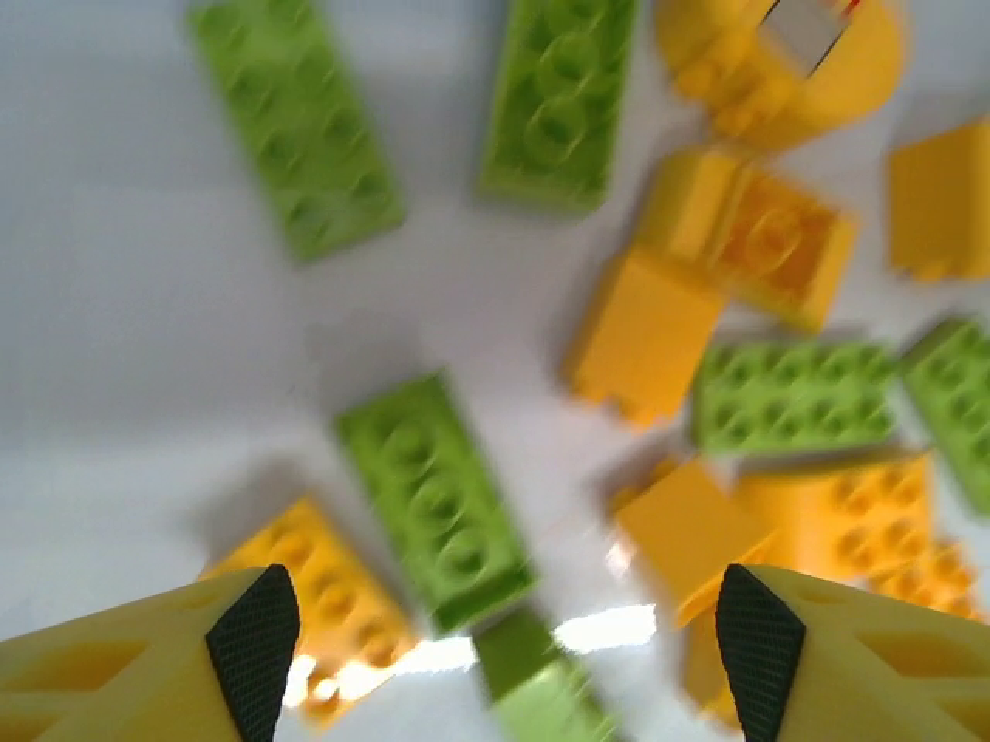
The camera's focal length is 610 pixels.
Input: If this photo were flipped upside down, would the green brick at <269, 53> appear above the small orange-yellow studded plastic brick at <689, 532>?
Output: no
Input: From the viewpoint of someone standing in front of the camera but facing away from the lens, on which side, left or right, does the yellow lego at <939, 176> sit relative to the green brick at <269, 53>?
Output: right
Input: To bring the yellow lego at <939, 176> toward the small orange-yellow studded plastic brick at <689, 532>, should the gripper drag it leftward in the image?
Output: yes
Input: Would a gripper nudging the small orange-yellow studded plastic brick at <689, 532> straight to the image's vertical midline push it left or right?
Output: left
